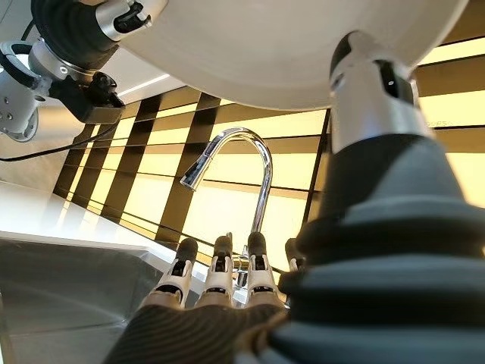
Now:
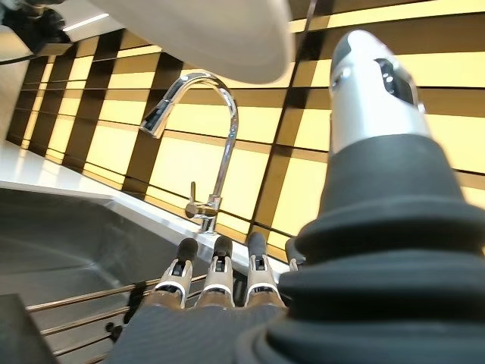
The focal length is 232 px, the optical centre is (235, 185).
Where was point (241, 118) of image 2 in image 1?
[276, 166]
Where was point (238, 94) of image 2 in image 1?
[273, 143]
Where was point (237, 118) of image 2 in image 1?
[271, 166]
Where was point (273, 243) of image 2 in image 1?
hidden
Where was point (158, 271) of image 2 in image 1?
hidden
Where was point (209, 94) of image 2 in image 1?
[241, 144]
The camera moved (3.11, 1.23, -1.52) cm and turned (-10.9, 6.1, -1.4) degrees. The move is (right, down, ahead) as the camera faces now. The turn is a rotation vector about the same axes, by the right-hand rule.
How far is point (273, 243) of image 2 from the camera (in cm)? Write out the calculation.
Same point in image 1: hidden, so can't triangulate
Depth by eye ≈ 57.4 cm
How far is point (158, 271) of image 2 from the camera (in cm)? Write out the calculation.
Same point in image 1: hidden, so can't triangulate
Depth by eye ≈ 56.9 cm
